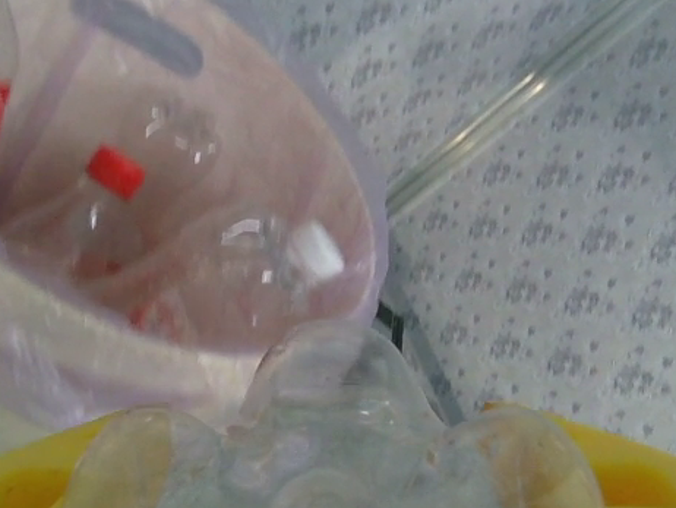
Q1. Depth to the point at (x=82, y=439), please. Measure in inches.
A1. about 3.0 in

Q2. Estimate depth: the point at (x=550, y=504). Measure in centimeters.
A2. about 6.3 cm

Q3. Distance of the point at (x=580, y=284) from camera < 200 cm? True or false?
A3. true

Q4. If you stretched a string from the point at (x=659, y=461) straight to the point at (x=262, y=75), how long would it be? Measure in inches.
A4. about 13.5 in

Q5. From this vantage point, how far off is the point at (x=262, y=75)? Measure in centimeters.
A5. about 37.1 cm

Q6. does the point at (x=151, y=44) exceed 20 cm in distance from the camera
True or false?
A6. true

